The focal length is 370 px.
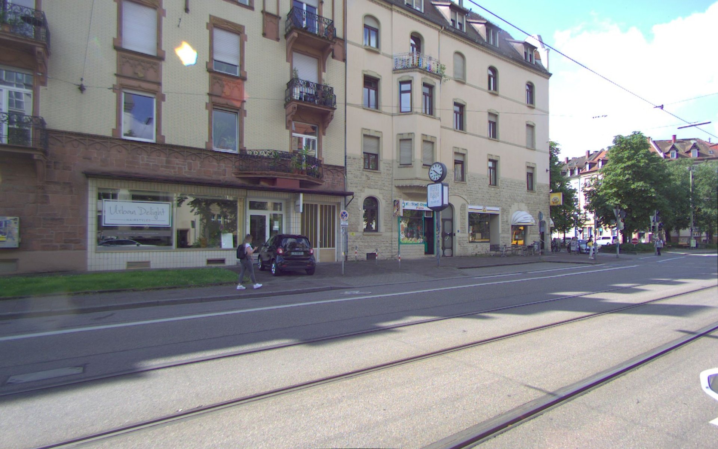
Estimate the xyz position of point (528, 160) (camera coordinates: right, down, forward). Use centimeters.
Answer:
(1399, -540, 3096)

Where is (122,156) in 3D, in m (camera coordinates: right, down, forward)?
(-9.54, -2.73, 14.69)

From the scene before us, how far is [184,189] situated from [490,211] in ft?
71.9

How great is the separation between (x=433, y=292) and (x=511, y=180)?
22.6 meters

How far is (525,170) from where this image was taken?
1229 inches

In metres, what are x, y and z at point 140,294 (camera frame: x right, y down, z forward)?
(-5.59, 1.64, 9.30)

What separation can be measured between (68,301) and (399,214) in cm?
1712

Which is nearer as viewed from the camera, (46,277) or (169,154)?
(46,277)

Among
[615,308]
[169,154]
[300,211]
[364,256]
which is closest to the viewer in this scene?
[615,308]

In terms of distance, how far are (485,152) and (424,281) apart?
17.7 m

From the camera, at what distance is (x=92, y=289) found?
9405 mm

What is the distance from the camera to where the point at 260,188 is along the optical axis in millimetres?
17817

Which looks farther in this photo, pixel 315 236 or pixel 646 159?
pixel 646 159

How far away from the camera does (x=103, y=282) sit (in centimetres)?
992

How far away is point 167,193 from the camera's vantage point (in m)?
16.3

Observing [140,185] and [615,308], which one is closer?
[615,308]

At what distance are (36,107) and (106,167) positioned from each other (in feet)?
9.17

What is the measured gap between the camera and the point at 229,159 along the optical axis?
670 inches

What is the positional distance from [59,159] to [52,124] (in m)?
1.23

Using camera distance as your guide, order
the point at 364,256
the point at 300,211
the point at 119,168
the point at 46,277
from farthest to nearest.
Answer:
the point at 364,256 → the point at 300,211 → the point at 119,168 → the point at 46,277

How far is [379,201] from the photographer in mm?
21987

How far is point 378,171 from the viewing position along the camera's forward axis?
2193 centimetres

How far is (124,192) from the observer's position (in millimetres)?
15982
